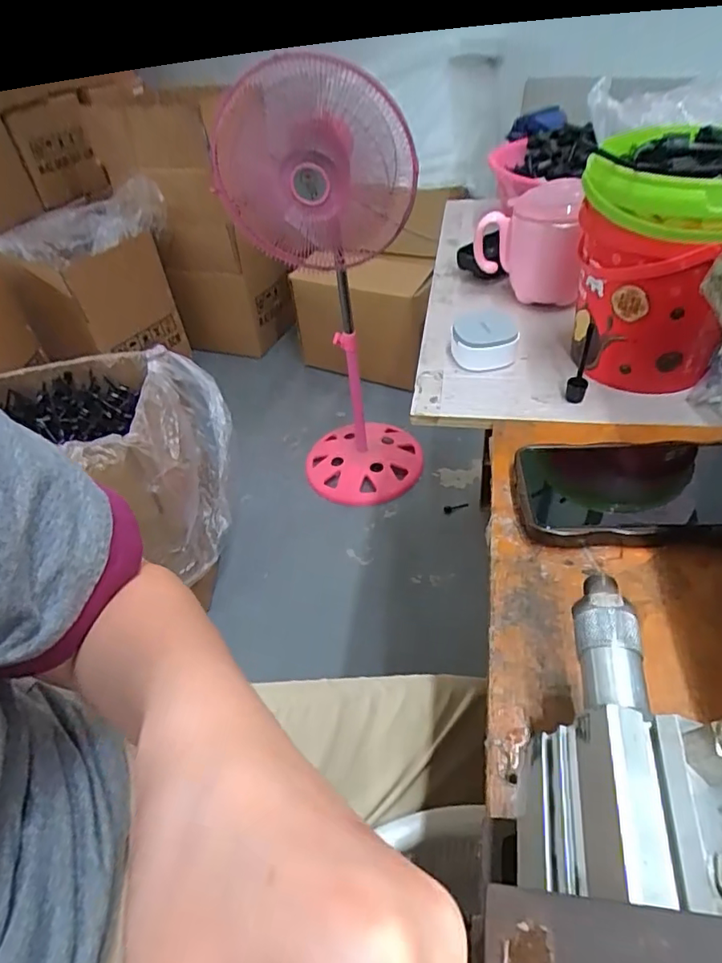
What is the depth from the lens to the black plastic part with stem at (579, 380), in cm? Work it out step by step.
Edges: (594, 324), (568, 403)
Real span across the line of sight ≈ 6.2 cm
Span in the image = √((594 - 568)² + (403 - 324)²) = 83 px
Focal length ≈ 550 px
Distance from the camera = focal length × real span / span in the image = 550 × 6.2 / 83 = 41.1 cm
